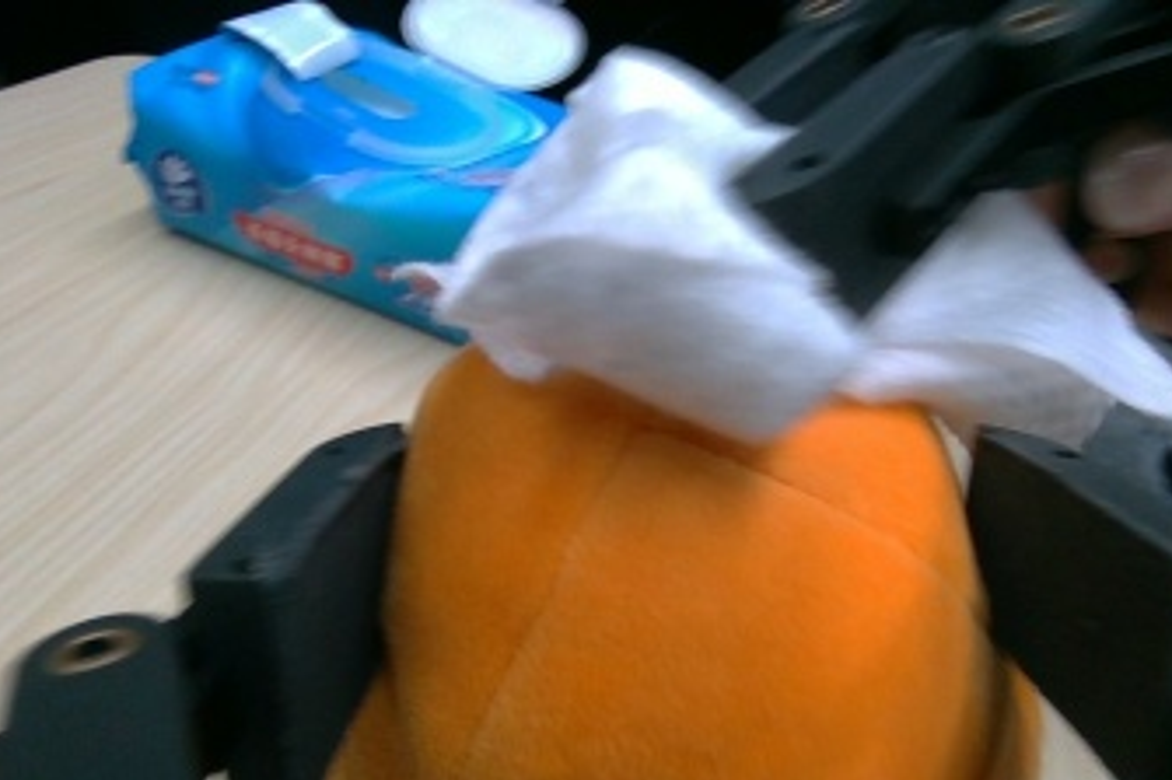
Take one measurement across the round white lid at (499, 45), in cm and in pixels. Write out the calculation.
Real size ≈ 8.5 cm
Edges: (407, 45), (586, 45)
Size in the image = 586 - 407 = 179 px
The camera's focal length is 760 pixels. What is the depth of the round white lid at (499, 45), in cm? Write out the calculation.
Distance from the camera = focal length × real size / size in the image = 760 × 8.5 / 179 = 36.1 cm
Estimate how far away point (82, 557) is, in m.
0.21
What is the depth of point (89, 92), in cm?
45.3
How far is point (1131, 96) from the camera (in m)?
0.10
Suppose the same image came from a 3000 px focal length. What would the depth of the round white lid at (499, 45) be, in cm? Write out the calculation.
Distance from the camera = focal length × real size / size in the image = 3000 × 8.5 / 179 = 142.5 cm
